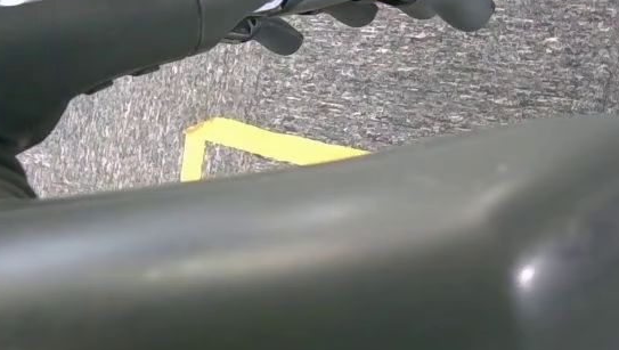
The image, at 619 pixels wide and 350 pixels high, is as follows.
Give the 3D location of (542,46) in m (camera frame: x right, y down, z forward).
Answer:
(0.212, -0.117, 0.421)

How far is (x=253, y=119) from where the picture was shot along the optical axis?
553mm

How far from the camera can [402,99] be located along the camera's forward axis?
478 millimetres

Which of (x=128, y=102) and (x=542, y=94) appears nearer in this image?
(x=542, y=94)

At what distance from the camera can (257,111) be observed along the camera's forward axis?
21.75 inches

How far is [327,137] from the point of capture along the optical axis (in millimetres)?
514

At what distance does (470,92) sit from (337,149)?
0.146 m

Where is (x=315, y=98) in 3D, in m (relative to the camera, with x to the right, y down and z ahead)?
(0.007, -0.081, 0.519)

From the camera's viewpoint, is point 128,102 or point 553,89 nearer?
point 553,89

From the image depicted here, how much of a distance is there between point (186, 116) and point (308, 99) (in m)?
0.160

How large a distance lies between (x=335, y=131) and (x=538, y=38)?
0.710ft

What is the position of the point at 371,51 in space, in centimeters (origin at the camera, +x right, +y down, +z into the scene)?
(6.4, -12.6, 49.1)

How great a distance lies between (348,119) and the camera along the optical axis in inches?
19.81

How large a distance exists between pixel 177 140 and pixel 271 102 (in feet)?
0.437

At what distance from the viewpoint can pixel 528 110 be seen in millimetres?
429

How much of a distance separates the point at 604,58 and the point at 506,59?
0.084 metres

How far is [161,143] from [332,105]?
22.5 cm

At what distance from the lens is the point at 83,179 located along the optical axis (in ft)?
2.176

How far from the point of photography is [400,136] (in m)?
0.480

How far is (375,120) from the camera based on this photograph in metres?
0.491
